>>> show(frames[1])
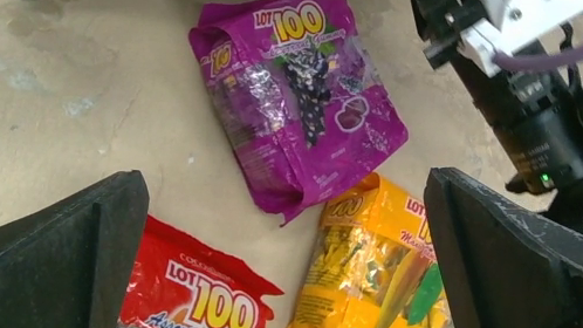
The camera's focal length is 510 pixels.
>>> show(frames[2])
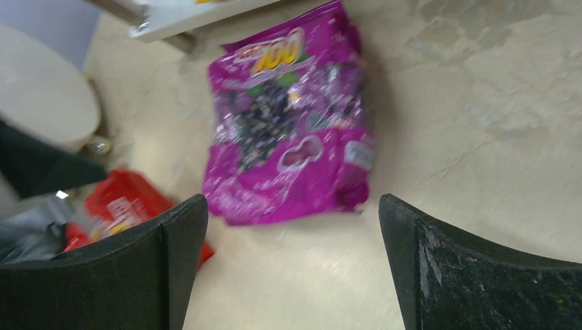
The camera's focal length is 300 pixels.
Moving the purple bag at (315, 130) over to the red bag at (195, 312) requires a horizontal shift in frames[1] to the left.
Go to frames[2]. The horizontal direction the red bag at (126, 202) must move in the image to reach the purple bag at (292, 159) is right.
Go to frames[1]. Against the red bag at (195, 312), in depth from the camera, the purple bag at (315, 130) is farther.
